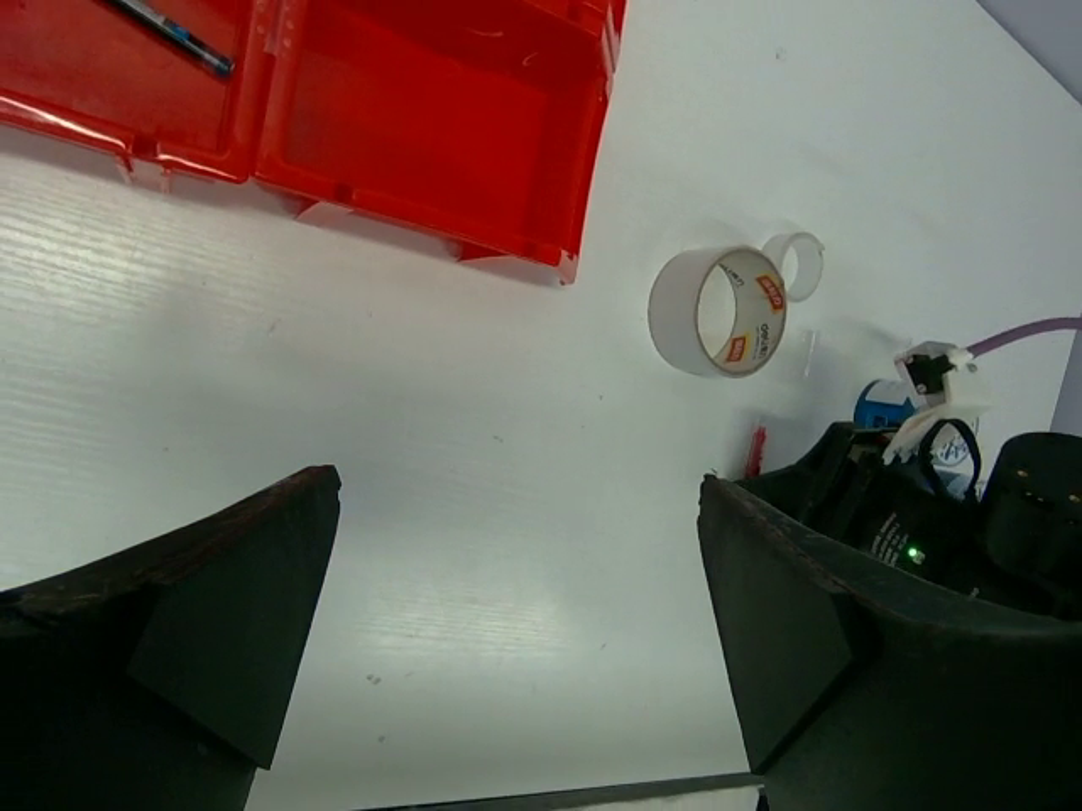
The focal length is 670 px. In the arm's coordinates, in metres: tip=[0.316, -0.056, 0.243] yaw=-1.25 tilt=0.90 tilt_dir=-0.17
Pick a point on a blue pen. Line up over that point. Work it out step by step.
Blue pen: pixel (171, 31)
Spot straight below the gripper: (308, 396)
Offset right in the picture ≈ -0.055 m
Offset up in the picture ≈ 0.167 m
Picture right, in the arm's axes = (cos(yaw), sin(yaw)) = (cos(-1.25), sin(-1.25)) = (0.315, -0.949)
Picture up, in the arm's axes = (-sin(yaw), cos(yaw)) = (0.949, 0.315)
Move = offset right × picture right + offset up × picture up = -0.055 × (0.315, -0.949) + 0.167 × (0.949, 0.315) = (0.141, 0.105) m
New position = tip + move = (0.316, -0.056) + (0.141, 0.105) = (0.457, 0.049) m
Length of the move = √(0.141² + 0.105²) = 0.176 m
Lined up already (within 0.02 m)? 0.176 ≥ 0.02, so no
